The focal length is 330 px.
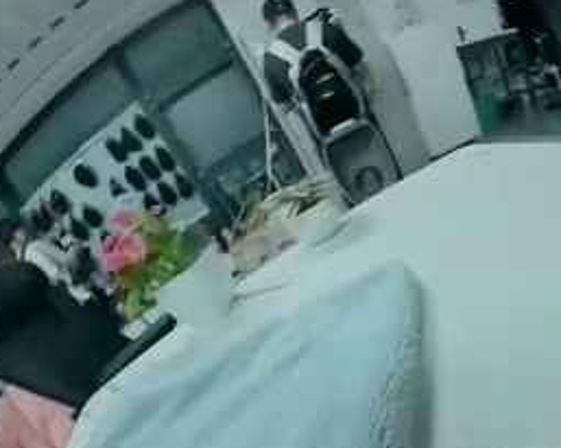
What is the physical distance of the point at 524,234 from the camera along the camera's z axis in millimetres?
189

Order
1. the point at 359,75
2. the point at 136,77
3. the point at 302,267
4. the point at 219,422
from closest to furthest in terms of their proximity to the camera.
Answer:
the point at 219,422 → the point at 302,267 → the point at 359,75 → the point at 136,77

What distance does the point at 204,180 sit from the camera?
10.906 feet

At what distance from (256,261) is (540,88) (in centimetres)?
323.3

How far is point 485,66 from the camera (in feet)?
9.254

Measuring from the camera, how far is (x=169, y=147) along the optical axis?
3292 mm

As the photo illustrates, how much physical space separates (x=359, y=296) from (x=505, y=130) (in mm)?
2943

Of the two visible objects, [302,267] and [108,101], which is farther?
[108,101]

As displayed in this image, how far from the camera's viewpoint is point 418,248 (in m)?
0.255

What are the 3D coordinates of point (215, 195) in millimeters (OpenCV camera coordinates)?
(-619, -277, 3347)

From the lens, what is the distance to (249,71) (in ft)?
10.285

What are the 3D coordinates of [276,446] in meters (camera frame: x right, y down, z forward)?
(-0.007, 0.098, 0.128)

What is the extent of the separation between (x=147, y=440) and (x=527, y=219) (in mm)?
324

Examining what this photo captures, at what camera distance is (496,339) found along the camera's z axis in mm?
125

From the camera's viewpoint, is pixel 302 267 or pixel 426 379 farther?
pixel 302 267

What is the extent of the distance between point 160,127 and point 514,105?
333.0 cm

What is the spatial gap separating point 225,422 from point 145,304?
0.255m

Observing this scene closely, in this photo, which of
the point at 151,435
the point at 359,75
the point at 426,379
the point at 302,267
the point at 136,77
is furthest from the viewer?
the point at 136,77

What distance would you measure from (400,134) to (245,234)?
1.506m

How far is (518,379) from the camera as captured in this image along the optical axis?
9.9 cm

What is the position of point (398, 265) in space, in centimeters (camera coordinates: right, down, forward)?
(8.2, 2.6, 22.3)

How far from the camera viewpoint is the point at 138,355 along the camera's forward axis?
2.100 feet

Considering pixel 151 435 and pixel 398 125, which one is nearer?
pixel 151 435
